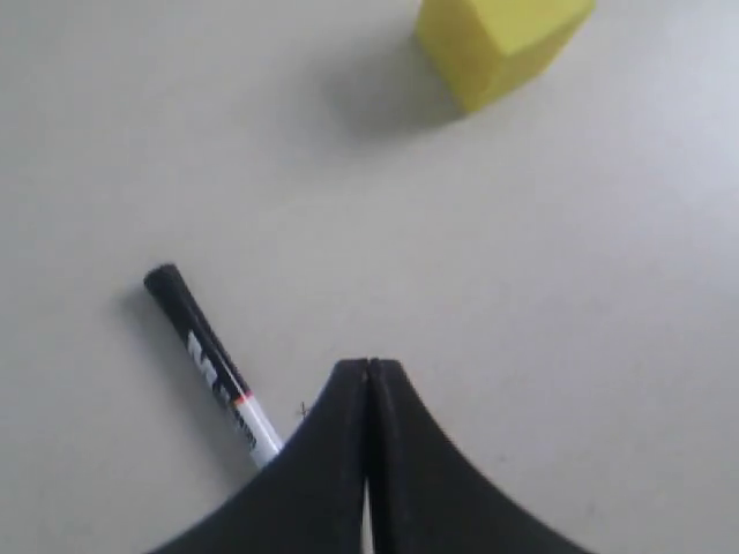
Estimate how far from the lens the cube at (499, 39) is. I need it in mm. Answer: 271
Determine whether the marker at (214, 364) is positioned at a distance of less than 600 mm from the camera. Answer: Yes.
which is nearer, the point at (201, 536) or the point at (258, 254) Answer: point at (201, 536)
